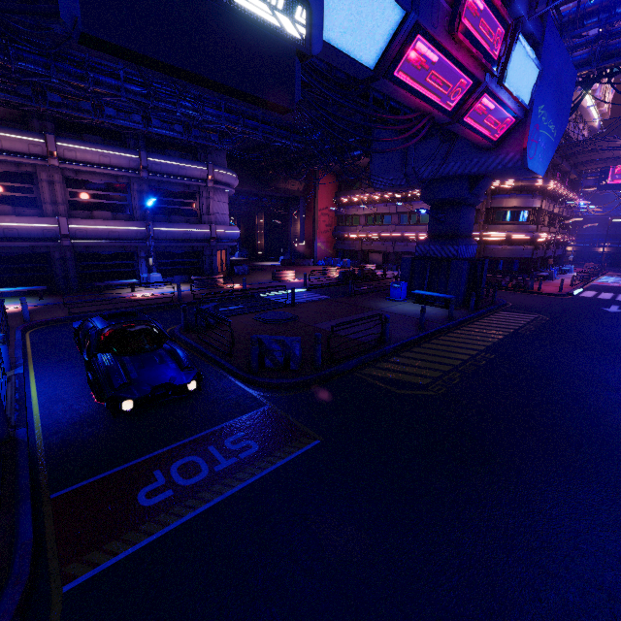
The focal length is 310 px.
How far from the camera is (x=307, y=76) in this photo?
7.58m

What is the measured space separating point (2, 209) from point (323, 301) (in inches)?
760

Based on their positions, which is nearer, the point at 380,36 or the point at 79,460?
the point at 79,460

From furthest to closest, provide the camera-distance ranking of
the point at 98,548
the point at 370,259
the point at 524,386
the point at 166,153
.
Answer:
1. the point at 370,259
2. the point at 166,153
3. the point at 524,386
4. the point at 98,548

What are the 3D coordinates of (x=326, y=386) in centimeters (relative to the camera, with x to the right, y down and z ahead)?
(45, 212, 863)

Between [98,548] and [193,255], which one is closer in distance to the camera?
[98,548]

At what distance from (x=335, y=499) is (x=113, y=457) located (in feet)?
13.6

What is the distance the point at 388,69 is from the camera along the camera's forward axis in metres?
8.80

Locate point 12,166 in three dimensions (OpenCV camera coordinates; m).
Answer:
(-17.27, -8.34, 17.97)

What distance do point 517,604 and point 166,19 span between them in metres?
7.41

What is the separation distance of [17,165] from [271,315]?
1778 cm

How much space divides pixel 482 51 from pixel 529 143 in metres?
6.67

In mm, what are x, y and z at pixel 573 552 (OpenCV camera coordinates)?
(3520, 3234, 4148)

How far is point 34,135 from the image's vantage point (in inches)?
693

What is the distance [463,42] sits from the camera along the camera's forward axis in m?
9.13

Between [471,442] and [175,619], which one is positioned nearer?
[175,619]

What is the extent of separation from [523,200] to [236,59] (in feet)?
109

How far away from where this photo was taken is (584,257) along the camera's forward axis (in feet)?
201

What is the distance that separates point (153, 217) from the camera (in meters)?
23.4

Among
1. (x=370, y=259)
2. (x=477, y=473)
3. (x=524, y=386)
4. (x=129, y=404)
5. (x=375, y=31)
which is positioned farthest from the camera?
(x=370, y=259)

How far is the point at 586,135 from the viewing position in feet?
114

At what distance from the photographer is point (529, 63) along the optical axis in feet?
40.8

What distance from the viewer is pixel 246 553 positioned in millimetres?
4051
